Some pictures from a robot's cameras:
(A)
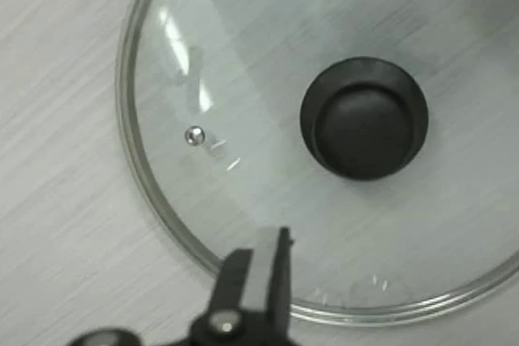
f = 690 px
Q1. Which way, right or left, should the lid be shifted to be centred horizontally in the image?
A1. left

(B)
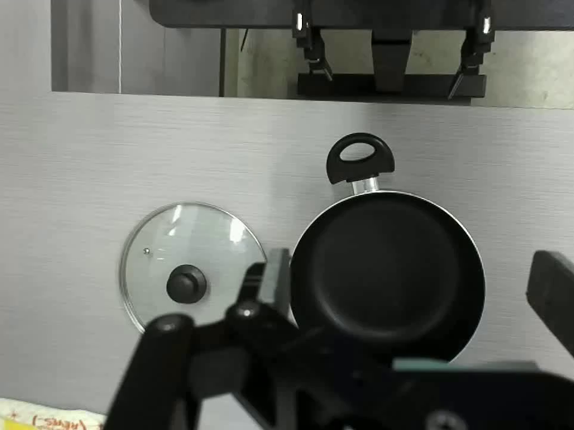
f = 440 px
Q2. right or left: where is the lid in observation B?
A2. left

